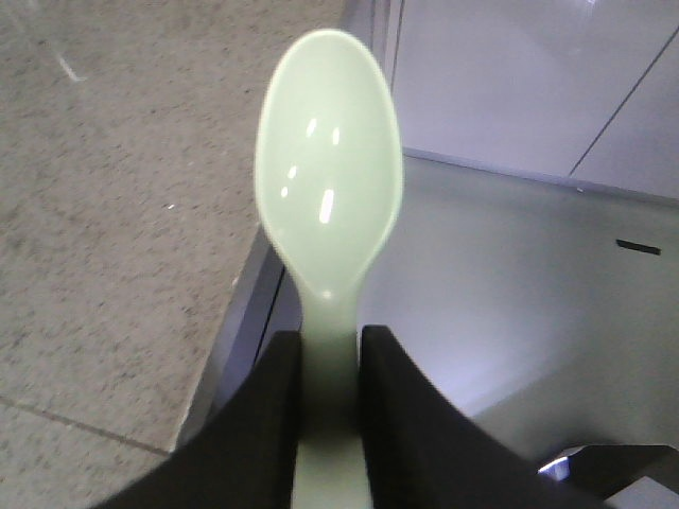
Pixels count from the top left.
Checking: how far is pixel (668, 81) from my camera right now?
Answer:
The estimated depth of pixel (668, 81) from the camera is 85.0 cm.
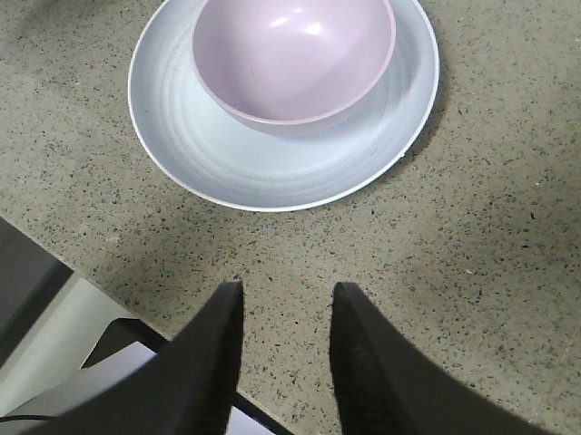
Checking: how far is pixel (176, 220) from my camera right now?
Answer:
The estimated depth of pixel (176, 220) from the camera is 31.0 cm.
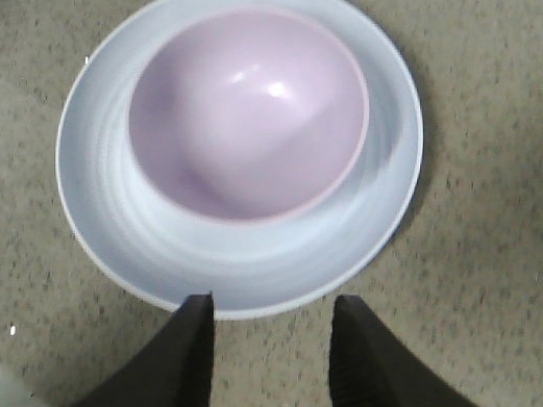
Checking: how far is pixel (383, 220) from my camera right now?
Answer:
The estimated depth of pixel (383, 220) from the camera is 28.1 cm.
